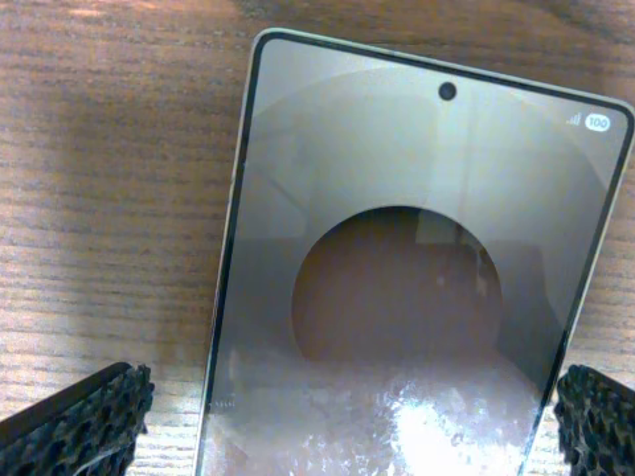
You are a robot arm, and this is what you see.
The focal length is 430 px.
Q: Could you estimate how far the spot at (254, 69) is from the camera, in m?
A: 0.09 meters.
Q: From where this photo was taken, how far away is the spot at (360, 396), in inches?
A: 4 inches.
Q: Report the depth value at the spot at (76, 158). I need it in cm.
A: 10 centimeters.
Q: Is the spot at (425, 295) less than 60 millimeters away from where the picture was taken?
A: No.
